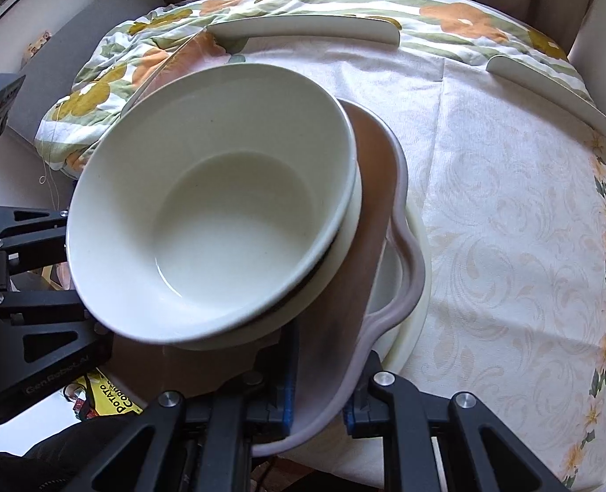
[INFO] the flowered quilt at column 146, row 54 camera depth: 65.5 cm
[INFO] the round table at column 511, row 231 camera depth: 15.1 cm
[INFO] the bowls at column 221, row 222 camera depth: 12.1 cm
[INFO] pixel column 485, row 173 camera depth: 16.9 cm
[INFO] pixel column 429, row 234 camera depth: 16.2 cm
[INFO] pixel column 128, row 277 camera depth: 9.7 cm
